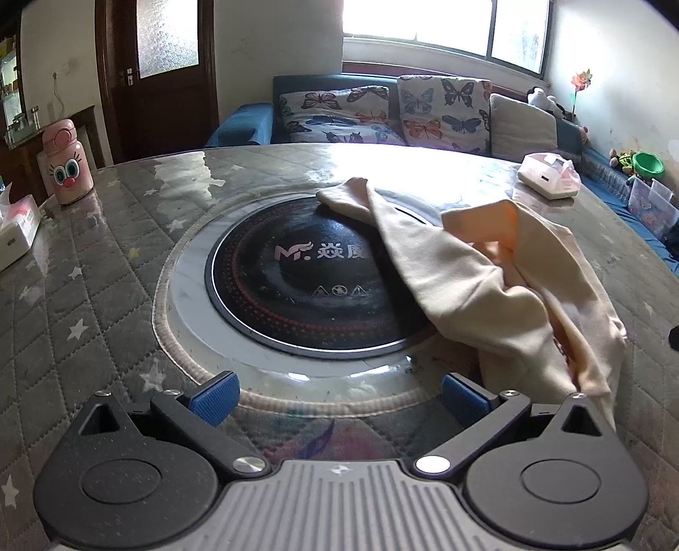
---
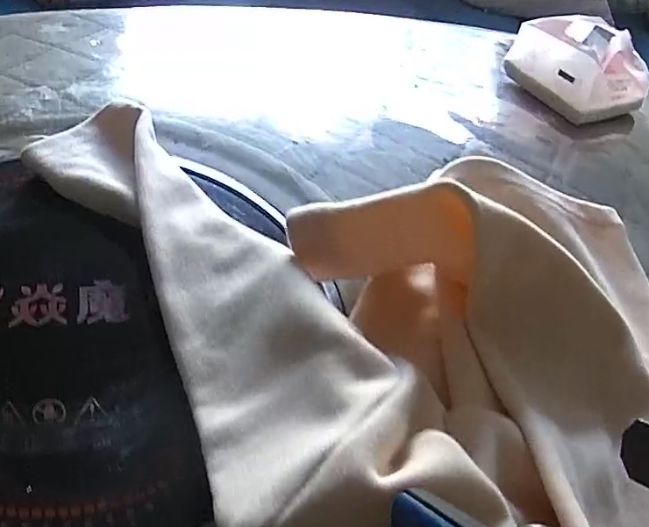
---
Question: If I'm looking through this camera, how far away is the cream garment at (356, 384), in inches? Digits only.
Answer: 7.2

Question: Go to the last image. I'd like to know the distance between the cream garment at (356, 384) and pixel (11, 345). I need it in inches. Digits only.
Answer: 5.5

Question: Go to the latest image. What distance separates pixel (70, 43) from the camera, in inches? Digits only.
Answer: 17.3

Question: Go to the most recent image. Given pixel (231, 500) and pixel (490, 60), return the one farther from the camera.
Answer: pixel (490, 60)

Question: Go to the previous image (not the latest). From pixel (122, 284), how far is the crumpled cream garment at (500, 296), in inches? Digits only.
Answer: 12.2

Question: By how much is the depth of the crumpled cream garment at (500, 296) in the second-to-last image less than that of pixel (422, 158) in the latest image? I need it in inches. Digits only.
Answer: 8.6

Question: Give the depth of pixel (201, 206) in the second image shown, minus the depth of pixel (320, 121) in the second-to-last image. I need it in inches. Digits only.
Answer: -46.9

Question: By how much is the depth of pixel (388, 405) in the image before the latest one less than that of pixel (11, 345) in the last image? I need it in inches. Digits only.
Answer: 2.0

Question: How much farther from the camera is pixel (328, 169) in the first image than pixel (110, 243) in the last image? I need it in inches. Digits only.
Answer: 6.1

